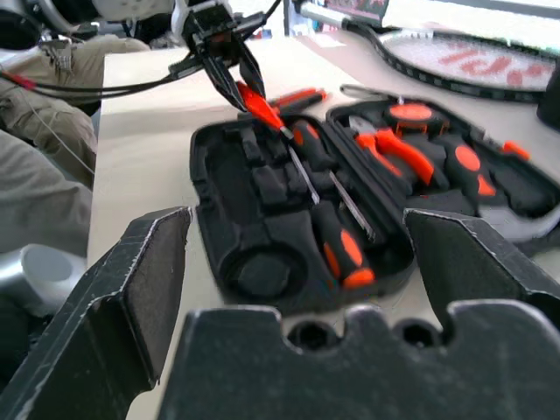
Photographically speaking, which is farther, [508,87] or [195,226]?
[508,87]

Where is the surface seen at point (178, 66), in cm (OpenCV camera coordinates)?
(-10.8, -15.9, 38.8)

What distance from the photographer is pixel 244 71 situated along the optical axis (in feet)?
1.24

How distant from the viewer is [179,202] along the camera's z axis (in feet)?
1.06

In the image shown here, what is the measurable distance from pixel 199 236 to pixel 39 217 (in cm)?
56.5

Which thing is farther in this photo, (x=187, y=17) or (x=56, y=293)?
(x=56, y=293)

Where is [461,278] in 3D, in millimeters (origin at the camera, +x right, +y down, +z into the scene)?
(40, 15, 74)

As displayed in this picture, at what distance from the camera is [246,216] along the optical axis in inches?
11.42

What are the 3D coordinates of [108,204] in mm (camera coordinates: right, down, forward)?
(-154, -3, 321)

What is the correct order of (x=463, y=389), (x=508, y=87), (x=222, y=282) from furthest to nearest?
(x=508, y=87)
(x=222, y=282)
(x=463, y=389)

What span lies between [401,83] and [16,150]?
706mm

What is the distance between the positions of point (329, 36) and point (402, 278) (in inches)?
27.03

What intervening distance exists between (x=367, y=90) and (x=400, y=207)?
0.996 feet

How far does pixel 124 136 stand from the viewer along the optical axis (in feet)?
1.37

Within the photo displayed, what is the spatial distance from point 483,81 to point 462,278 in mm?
568

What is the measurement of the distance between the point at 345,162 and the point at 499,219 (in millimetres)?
131

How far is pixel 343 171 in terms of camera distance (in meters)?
0.31

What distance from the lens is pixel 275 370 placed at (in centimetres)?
4.3

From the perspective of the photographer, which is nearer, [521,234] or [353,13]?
[521,234]

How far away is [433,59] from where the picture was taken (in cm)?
60.6

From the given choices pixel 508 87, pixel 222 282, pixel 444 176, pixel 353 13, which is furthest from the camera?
pixel 353 13

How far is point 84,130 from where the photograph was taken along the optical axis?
43.90 inches

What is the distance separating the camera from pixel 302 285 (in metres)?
0.22
